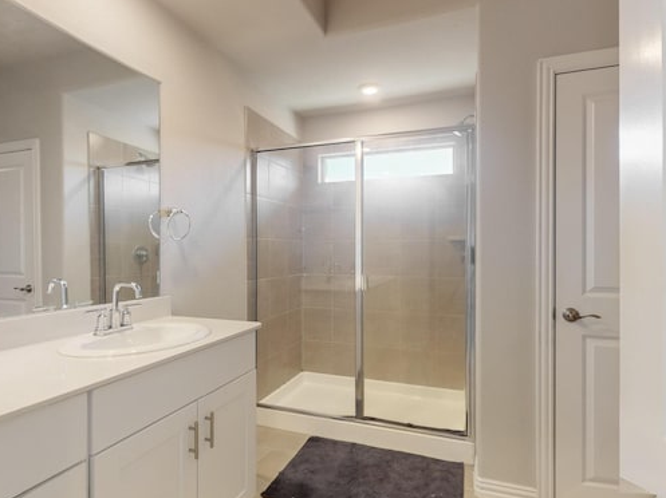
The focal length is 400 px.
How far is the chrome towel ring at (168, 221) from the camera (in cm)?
199.6
